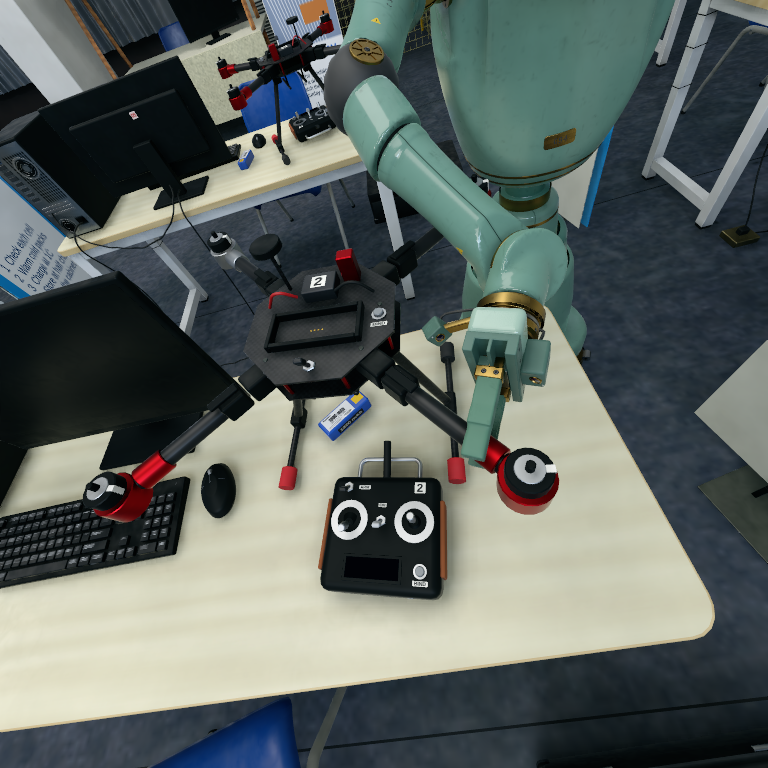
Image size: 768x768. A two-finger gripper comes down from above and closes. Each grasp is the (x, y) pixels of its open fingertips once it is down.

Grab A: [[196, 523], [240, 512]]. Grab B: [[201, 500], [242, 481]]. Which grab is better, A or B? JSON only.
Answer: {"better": "B", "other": "slips"}

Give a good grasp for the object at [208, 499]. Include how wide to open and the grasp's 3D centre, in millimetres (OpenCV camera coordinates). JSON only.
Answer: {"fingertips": [[199, 501], [243, 488]], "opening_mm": 87, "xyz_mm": [-293, 200, 642]}

